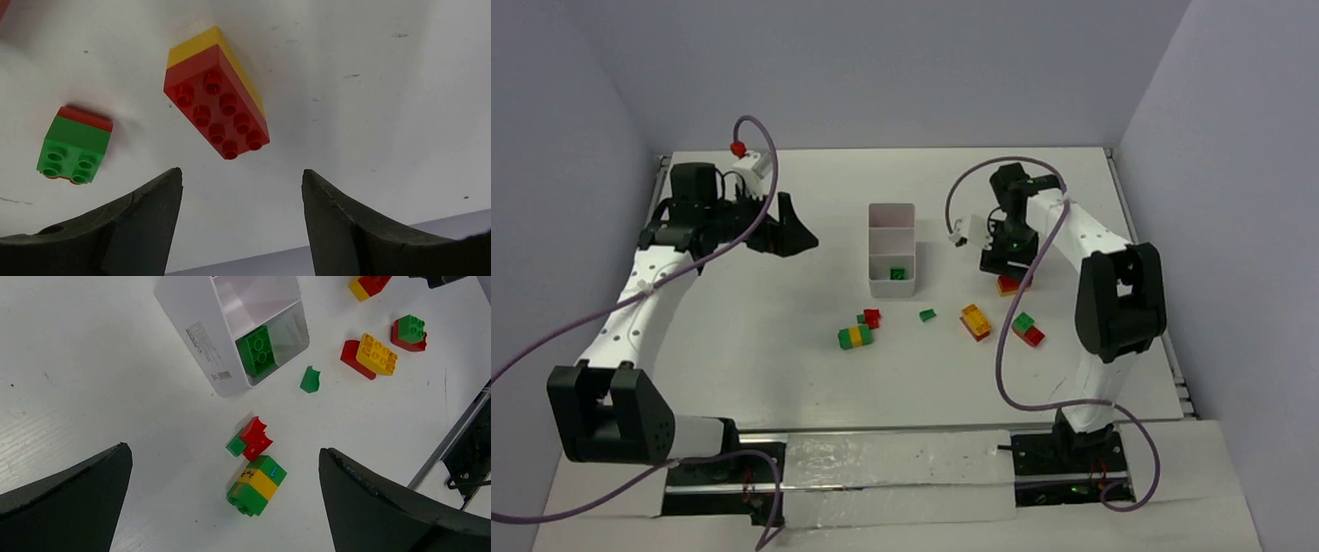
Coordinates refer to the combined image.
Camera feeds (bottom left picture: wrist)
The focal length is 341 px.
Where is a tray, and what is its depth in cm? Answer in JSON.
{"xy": [188, 313], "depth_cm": 32.6}
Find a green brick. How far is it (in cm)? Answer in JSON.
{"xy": [257, 351], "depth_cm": 37.3}
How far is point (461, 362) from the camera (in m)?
0.596
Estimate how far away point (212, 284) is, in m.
0.268
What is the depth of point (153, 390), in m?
0.352
